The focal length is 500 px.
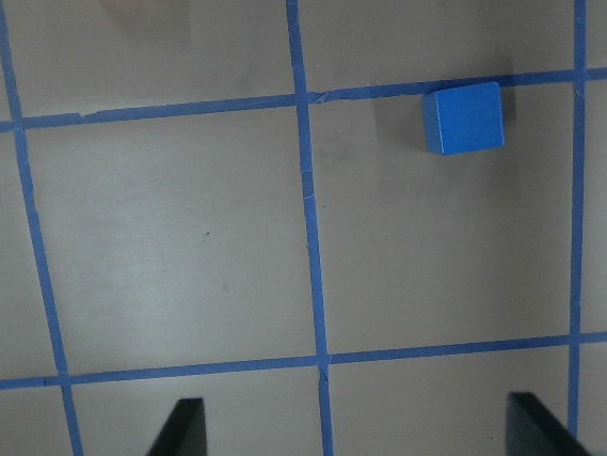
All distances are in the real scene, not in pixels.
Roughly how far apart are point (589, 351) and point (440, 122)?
272mm

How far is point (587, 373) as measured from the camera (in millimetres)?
466

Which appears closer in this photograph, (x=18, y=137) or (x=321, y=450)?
(x=18, y=137)

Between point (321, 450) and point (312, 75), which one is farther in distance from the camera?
point (321, 450)

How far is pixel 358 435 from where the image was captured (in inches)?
19.03

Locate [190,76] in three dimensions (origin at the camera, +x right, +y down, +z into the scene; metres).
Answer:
(-0.096, -0.128, 0.423)

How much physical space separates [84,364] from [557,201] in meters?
0.461

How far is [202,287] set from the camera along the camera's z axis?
1.502ft

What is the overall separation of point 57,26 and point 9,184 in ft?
0.469

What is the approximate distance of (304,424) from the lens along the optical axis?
1.581 feet

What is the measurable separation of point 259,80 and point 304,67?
3.9 cm

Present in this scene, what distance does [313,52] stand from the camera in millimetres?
417

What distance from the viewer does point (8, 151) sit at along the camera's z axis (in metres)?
0.438

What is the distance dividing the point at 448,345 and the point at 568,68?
0.870 ft

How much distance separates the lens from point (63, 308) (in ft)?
1.523

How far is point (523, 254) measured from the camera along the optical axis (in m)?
0.446

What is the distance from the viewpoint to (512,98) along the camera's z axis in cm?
42.0

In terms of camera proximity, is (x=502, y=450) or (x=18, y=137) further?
(x=502, y=450)

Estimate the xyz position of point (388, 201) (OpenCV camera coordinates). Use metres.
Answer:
(0.076, -0.024, 0.439)

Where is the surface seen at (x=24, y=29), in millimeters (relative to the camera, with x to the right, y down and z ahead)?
(-234, -166, 418)

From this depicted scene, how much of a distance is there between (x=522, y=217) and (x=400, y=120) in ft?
0.460
